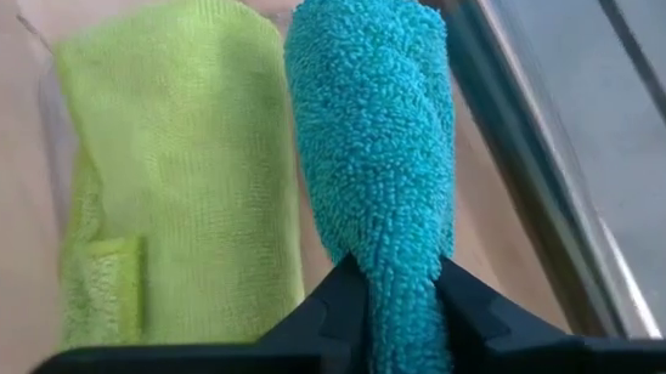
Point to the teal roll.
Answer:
(376, 158)

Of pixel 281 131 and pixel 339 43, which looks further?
pixel 281 131

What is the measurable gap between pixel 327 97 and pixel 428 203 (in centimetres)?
3.6

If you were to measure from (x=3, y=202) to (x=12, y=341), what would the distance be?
0.047 metres

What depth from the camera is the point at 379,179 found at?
8.6 centimetres

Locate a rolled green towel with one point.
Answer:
[170, 171]

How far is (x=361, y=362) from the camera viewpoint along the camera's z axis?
0.070 meters

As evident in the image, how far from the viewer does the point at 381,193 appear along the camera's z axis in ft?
0.276

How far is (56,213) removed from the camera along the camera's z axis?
0.143 metres

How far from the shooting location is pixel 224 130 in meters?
0.136

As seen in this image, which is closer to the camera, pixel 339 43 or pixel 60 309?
pixel 339 43

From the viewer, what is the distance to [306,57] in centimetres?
10.5

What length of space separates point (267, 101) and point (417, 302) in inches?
3.77

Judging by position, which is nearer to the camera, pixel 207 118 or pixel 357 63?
pixel 357 63

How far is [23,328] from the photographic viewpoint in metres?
0.134

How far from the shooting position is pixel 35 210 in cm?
14.2

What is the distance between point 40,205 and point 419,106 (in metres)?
0.135

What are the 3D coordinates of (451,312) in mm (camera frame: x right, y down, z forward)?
(22, 23, 70)

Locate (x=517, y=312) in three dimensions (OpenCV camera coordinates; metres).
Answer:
(0.032, 0.022, 0.065)
